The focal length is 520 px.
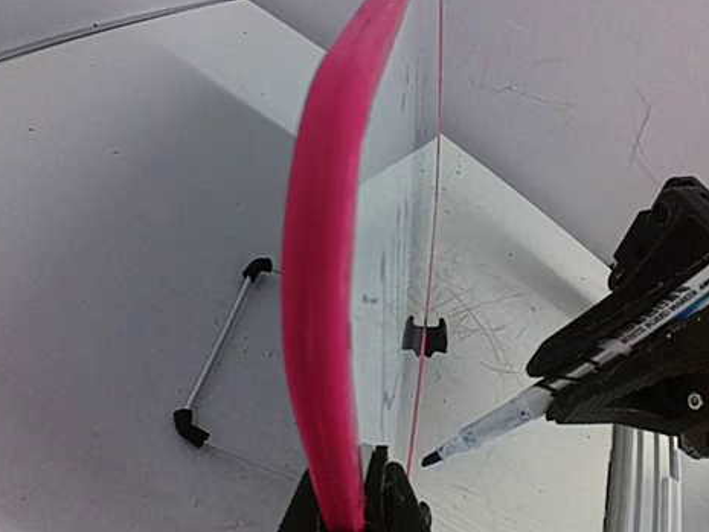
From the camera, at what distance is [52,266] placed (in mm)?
308

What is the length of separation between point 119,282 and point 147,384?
0.252ft

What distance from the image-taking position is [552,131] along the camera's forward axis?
2.238 feet

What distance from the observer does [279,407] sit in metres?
0.333

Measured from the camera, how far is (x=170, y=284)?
1.148ft

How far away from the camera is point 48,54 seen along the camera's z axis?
1.405 ft

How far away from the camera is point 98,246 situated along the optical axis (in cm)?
33.7

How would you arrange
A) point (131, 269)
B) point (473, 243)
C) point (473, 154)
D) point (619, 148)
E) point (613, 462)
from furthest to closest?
point (473, 154)
point (619, 148)
point (473, 243)
point (613, 462)
point (131, 269)

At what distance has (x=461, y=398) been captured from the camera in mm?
416

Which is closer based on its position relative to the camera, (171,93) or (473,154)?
(171,93)

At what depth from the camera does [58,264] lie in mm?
312

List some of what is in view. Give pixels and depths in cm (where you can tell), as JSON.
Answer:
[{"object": "marker", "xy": [493, 427], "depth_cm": 14.5}, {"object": "wire stand leg", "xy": [214, 354]}]

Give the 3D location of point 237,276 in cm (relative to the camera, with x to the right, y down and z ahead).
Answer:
(-8.8, 0.9, 38.5)

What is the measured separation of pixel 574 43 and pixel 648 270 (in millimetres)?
585

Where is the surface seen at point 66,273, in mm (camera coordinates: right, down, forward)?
(-192, 8, 311)

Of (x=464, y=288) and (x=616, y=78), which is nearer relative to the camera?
(x=464, y=288)

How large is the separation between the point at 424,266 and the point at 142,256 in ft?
0.878

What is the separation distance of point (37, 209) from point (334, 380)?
0.359 metres
